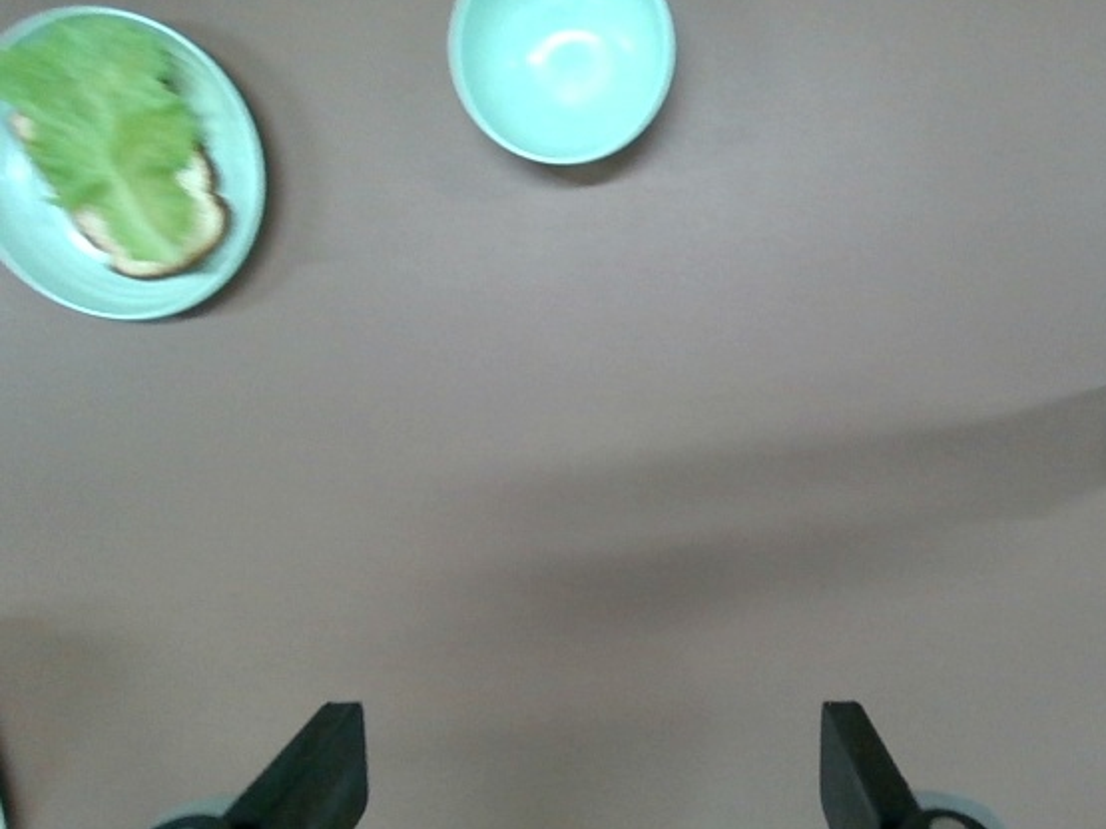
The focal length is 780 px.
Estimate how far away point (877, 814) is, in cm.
11.3
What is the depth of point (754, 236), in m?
0.538
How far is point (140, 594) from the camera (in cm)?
59.1
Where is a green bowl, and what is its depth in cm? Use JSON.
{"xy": [560, 46], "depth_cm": 51.1}
